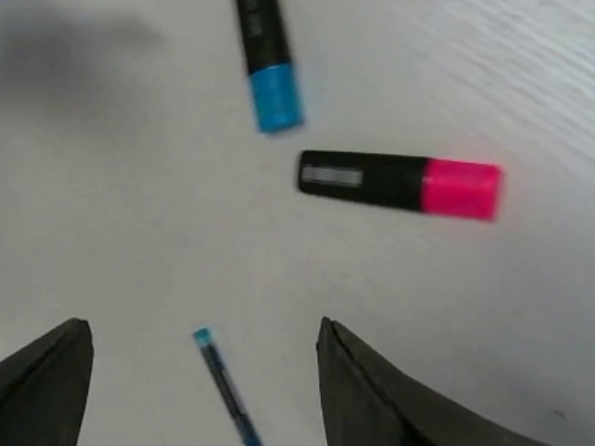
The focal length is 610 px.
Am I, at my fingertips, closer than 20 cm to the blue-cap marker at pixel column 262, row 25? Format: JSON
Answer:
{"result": false}
